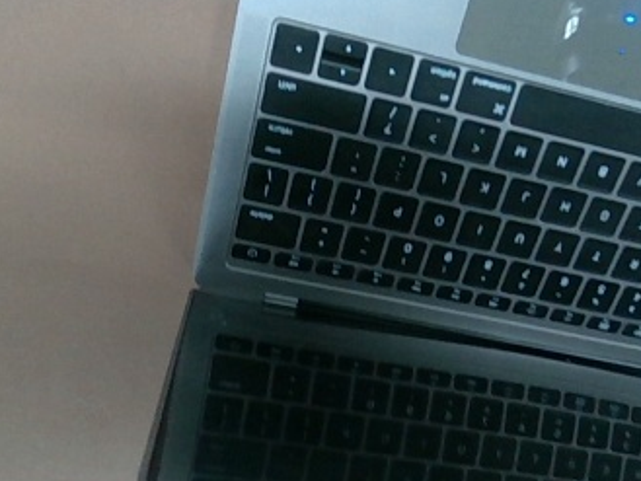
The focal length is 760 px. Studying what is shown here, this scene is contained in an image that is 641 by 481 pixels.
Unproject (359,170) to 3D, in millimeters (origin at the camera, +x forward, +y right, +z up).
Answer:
(320, 16, 28)

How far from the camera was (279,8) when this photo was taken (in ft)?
0.968

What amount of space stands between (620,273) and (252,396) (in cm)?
17.8

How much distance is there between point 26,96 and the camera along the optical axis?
0.306 metres

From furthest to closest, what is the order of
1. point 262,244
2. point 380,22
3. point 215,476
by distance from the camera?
point 262,244 → point 380,22 → point 215,476

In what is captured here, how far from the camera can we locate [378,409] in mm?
306

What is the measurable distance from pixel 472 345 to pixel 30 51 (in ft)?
0.751

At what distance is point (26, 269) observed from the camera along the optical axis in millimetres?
333

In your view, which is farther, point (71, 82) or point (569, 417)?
point (569, 417)

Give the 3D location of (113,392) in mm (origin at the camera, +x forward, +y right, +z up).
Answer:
(359, -101, -74)

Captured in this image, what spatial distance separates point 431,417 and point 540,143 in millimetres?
122

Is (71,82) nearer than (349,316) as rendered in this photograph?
Yes

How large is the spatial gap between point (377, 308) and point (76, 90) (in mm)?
157

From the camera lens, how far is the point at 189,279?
340mm

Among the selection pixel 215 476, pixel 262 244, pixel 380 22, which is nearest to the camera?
pixel 215 476

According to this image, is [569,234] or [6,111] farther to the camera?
[569,234]

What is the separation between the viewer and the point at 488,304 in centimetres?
34.8

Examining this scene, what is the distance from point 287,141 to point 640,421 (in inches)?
8.06

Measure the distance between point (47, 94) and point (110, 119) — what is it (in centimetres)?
2.5

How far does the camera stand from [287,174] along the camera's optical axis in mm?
319

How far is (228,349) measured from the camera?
0.314 m

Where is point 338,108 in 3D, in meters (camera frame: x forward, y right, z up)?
(0.310, 0.007, 0.052)

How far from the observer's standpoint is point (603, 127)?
0.319 metres
